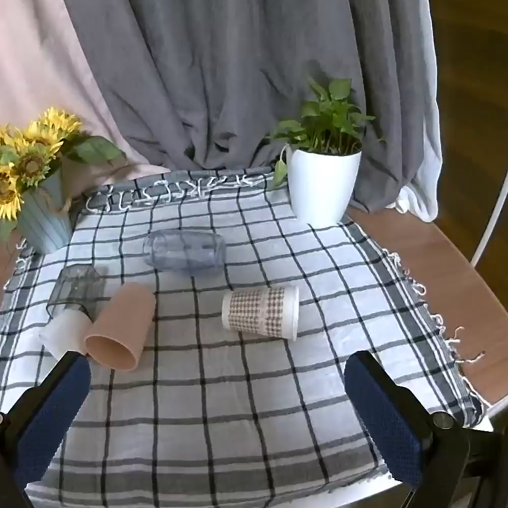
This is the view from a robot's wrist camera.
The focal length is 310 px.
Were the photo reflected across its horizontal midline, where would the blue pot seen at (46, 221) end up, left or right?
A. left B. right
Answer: A.
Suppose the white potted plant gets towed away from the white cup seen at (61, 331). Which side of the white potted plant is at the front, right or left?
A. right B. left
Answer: A.
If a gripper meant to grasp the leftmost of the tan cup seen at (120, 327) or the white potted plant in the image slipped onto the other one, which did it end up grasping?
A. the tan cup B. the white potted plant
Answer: B.
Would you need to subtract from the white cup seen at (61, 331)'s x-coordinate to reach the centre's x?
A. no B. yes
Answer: A.
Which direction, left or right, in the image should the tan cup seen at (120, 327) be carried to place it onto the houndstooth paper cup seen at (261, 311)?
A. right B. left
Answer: A.
